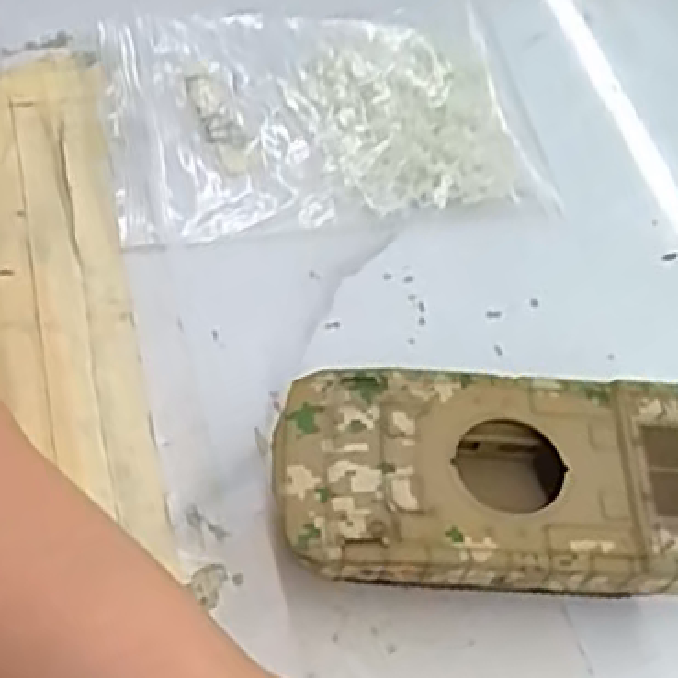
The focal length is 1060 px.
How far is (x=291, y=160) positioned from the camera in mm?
319

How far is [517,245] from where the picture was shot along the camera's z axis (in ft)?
1.025

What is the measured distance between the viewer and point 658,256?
1.052 feet

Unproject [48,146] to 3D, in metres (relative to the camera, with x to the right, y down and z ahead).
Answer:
(-0.086, -0.057, 0.314)

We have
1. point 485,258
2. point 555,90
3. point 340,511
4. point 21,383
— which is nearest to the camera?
point 340,511

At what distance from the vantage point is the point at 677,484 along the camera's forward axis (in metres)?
0.242

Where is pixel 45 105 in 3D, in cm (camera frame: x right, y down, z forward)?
(-9.0, -7.2, 32.6)

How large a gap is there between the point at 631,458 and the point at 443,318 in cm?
7.2

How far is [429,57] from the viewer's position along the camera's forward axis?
13.23 inches

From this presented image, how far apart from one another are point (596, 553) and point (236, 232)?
0.137 metres

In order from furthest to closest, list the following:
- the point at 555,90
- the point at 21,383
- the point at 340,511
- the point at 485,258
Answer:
the point at 555,90 → the point at 485,258 → the point at 21,383 → the point at 340,511

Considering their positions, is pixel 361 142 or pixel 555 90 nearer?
pixel 361 142

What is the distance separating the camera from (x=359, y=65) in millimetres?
336

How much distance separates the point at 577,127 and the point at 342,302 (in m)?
0.106

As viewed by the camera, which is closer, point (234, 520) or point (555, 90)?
point (234, 520)

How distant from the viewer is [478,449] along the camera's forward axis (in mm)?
257

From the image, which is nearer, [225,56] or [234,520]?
[234,520]

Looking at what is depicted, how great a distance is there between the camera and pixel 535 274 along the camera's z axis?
308 mm

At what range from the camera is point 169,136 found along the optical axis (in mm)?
317

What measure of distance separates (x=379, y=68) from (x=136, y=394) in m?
0.135

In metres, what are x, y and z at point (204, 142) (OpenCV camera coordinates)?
(-0.040, -0.059, 0.321)

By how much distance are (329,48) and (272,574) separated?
17.2 cm

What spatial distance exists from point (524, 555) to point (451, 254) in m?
0.108
